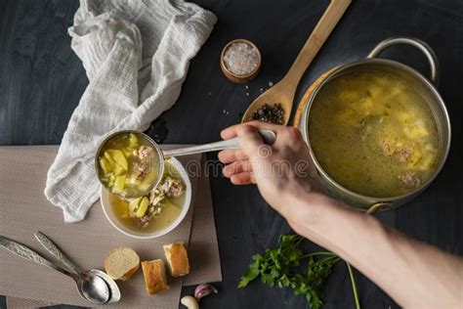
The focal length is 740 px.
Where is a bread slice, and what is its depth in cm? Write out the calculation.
Location: (154, 276)
Edges: (151, 261), (157, 292)
Span in pixels = √((157 - 151)² + (292 - 261)²) = 32 px
Real span ≈ 5.3 cm
Distance from the camera = focal length · real span / span in pixels = 740 · 5.3 / 32 = 122.6 cm
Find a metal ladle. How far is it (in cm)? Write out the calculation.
Location: (173, 153)
Edges: (95, 166), (274, 137)
Span in pixels = √((274 - 95)² + (166 - 137)²) = 181 px
Real span ≈ 27.5 cm
Distance from the camera = focal length · real span / span in pixels = 740 · 27.5 / 181 = 112.4 cm
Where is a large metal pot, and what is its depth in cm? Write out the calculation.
Location: (418, 86)
Edges: (356, 207), (416, 39)
Span in pixels = √((416 - 356)² + (207 - 39)²) = 178 px
Real span ≈ 28.2 cm
Distance from the camera = focal length · real span / span in pixels = 740 · 28.2 / 178 = 117.2 cm
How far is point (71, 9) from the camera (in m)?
1.319
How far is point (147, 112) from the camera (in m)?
1.250
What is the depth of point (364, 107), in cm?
118.8
